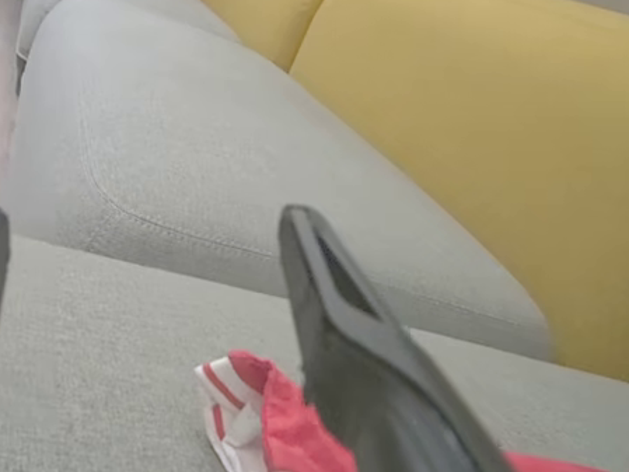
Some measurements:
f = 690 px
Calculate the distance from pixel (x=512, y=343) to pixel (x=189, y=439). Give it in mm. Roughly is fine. 551 mm
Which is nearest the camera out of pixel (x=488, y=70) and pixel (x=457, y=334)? pixel (x=457, y=334)
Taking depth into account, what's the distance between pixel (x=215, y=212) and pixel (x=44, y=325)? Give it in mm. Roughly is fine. 328 mm
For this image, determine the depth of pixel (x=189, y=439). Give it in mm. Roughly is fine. 285 mm
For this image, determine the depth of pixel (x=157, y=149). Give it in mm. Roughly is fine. 680 mm
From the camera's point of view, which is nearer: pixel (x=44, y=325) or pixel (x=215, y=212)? pixel (x=44, y=325)
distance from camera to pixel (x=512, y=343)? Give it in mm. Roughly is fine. 778 mm
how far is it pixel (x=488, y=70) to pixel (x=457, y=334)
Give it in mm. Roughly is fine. 515 mm
